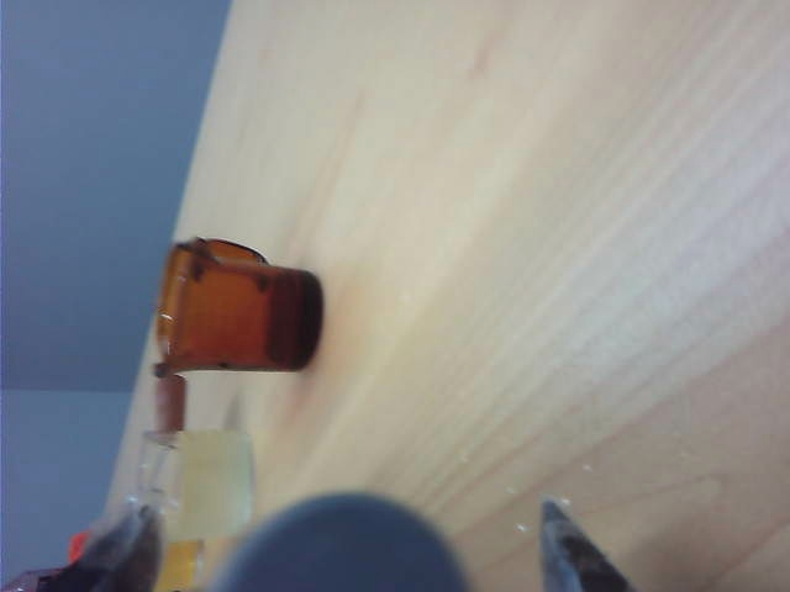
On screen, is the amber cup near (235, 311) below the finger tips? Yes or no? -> no
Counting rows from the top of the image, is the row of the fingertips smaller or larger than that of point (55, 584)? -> smaller
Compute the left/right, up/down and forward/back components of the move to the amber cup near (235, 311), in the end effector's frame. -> 6.3 centimeters to the left, then 4.7 centimeters down, then 13.2 centimeters forward
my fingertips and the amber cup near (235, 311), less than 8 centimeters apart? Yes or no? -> no
